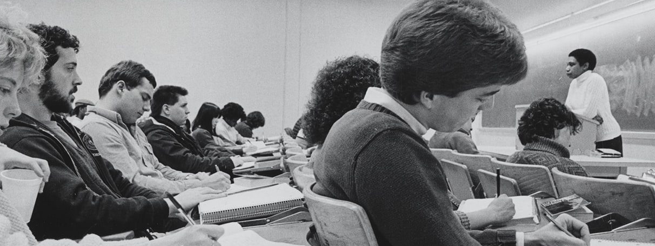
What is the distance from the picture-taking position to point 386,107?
1144 mm

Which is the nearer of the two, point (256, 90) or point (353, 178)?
point (353, 178)

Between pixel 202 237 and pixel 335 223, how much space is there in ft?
0.84

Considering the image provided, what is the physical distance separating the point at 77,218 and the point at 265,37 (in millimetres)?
8287

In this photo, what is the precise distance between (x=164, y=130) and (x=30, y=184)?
3333mm

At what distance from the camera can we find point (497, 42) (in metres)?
1.09

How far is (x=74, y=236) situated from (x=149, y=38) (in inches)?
324

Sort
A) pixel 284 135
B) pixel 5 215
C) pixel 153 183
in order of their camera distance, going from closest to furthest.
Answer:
1. pixel 5 215
2. pixel 153 183
3. pixel 284 135

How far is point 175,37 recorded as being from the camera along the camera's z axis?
9.46m

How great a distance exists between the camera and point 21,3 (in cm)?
896

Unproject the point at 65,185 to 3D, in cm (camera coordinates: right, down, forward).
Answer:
(-81, 19, 163)

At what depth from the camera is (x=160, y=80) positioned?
947 cm

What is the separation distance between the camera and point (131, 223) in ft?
6.01

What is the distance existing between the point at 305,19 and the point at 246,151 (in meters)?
4.51

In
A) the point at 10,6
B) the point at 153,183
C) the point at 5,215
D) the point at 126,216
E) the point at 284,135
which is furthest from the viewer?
the point at 284,135

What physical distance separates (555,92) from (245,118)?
486 cm

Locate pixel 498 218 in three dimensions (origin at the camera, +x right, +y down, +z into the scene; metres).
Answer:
(0.45, 0.25, 1.47)

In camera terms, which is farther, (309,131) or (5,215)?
(309,131)

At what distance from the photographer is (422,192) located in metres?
0.95

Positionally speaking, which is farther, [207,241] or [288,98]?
[288,98]

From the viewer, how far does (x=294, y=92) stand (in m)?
9.91

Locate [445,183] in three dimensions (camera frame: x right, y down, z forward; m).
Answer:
(0.22, 0.11, 1.02)

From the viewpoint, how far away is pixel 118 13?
9.32 meters
